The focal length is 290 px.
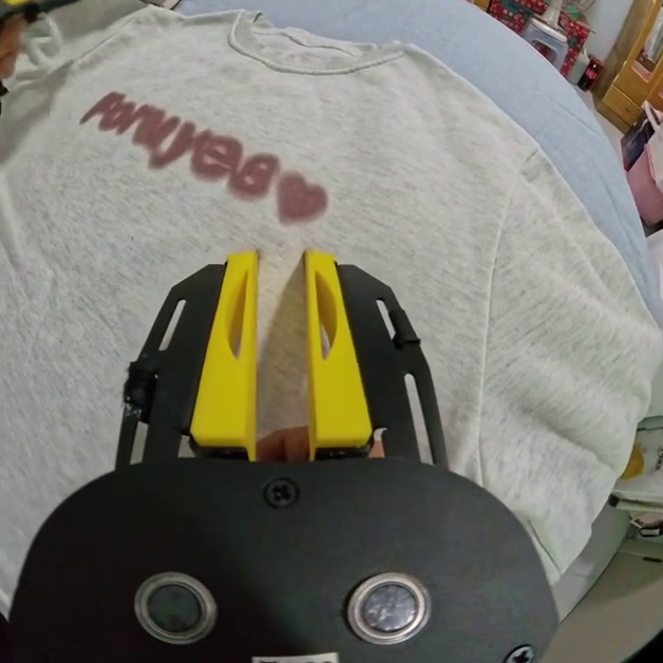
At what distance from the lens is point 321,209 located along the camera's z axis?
244 millimetres

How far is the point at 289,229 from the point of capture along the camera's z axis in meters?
0.239

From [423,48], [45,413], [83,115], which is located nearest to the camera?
[45,413]

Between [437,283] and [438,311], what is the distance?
0.024 metres

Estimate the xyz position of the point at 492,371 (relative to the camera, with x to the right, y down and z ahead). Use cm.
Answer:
(12.3, 3.4, 21.1)

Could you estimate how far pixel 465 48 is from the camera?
1.111ft

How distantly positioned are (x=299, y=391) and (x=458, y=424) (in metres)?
0.116

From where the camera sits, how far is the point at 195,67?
280 millimetres

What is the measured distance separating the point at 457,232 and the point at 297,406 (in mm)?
195

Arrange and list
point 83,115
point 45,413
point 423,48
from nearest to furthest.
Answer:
point 45,413 < point 83,115 < point 423,48

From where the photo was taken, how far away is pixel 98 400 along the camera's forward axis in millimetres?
201

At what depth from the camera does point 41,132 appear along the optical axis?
24.3cm

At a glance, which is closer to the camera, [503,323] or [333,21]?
[503,323]

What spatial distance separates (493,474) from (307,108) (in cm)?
39.5

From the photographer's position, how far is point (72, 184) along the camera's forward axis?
233 millimetres

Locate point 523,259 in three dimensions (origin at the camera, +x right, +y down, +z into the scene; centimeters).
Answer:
(17.7, -5.6, 23.5)

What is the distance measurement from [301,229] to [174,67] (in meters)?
0.373

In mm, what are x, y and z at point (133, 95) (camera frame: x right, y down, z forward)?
(-282, -333, 265)

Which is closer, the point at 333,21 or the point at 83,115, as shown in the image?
the point at 83,115

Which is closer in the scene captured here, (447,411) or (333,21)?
(447,411)

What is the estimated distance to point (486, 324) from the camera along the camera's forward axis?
219 mm

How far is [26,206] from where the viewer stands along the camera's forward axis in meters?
0.222

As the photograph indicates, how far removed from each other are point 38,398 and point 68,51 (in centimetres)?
59.1
